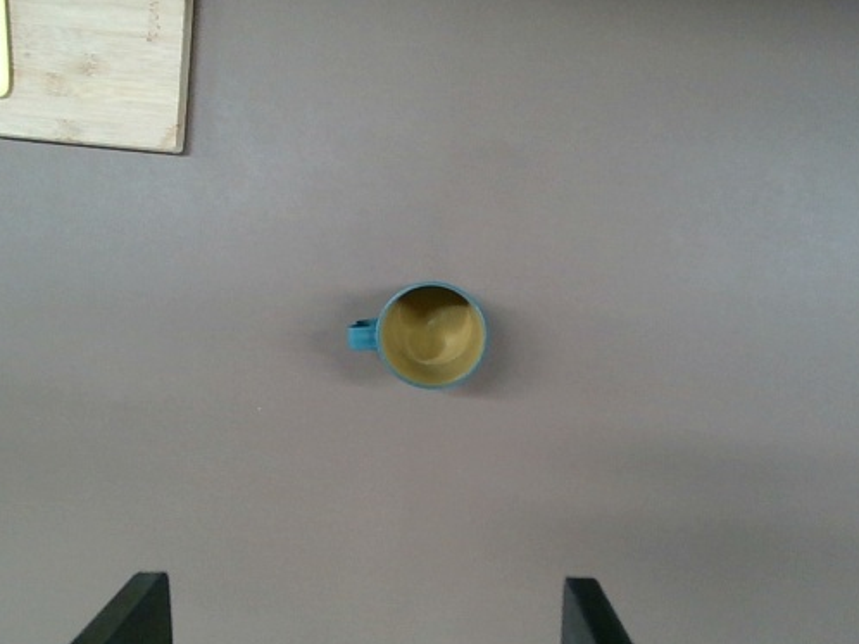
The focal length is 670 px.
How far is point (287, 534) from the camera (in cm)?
63.3
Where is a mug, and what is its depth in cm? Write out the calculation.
Location: (426, 335)
Edges: (385, 306), (478, 363)
Apparent size = √((478 − 385)² + (363 − 306)²) = 109 px
True size ≈ 9.4 cm
Depth = focal length × true size ÷ apparent size = 670 × 9.4 ÷ 109 = 57.8 cm
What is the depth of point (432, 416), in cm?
61.2
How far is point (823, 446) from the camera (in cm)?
59.7
